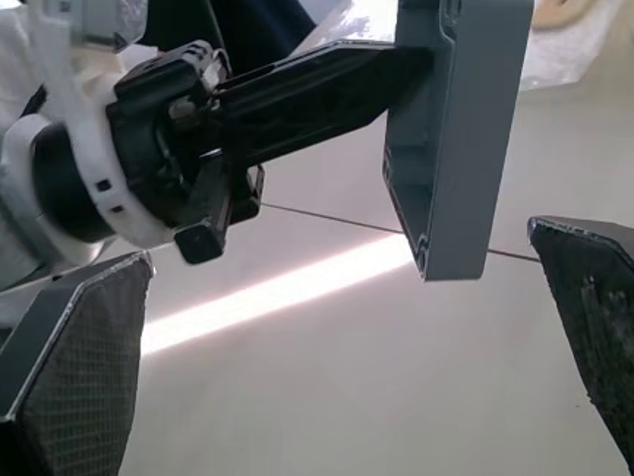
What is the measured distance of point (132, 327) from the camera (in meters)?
0.095

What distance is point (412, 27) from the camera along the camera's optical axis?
0.178 m

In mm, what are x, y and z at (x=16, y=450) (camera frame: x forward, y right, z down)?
(60, -32, 23)

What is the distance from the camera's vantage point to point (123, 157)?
0.575ft

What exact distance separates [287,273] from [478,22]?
33.1cm

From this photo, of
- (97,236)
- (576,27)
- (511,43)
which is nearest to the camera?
(511,43)

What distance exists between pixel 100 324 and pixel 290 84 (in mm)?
115

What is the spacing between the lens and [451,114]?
15.4 cm

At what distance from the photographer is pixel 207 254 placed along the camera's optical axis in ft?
0.513

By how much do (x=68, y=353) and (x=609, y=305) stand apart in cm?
7.1

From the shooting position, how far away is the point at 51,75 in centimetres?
16.0

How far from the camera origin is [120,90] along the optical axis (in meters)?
0.172

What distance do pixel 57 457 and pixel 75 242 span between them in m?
0.146

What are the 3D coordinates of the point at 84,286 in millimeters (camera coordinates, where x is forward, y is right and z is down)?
(78, -32, 7)

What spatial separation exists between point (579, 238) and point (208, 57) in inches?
5.73

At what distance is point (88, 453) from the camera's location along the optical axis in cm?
7.2

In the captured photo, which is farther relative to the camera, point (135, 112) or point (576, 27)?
point (576, 27)

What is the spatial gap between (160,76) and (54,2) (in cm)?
3.5

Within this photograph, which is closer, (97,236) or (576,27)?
(97,236)

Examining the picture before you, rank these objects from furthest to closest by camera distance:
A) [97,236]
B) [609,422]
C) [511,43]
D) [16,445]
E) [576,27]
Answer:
[576,27] → [97,236] → [511,43] → [609,422] → [16,445]

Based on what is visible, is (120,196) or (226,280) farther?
(226,280)

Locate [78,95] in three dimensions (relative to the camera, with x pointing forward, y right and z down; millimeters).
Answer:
(164, -70, -41)

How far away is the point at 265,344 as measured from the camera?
407mm
